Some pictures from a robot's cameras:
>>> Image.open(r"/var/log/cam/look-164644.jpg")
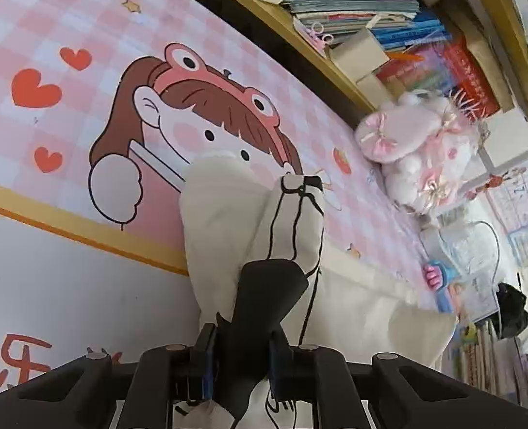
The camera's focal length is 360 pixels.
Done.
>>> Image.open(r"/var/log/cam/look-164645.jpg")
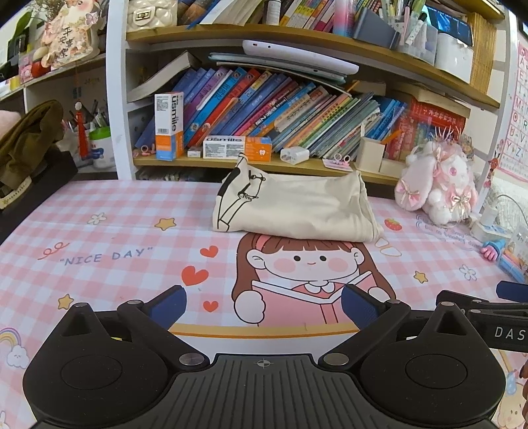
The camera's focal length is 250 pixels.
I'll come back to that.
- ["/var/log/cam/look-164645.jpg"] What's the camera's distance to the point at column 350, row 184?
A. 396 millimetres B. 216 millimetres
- A
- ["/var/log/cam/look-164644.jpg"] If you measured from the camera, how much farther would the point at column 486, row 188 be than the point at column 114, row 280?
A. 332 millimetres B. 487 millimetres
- B
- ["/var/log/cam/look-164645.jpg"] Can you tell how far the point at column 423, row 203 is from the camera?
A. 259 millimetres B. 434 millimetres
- B
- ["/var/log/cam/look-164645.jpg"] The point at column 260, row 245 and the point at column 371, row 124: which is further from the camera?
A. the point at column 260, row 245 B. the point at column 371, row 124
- B
